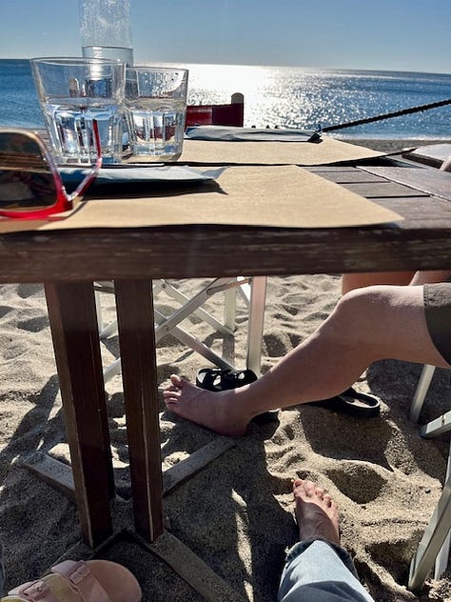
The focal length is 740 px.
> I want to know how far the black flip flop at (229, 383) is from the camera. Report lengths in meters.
1.935 m.
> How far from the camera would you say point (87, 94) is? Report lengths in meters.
1.267 m.
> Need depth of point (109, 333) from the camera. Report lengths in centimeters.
230.8 cm.
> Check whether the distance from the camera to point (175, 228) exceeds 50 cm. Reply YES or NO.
YES.
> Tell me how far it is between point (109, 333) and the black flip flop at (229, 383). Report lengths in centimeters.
53.8 cm.
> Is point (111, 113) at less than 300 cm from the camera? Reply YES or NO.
YES.
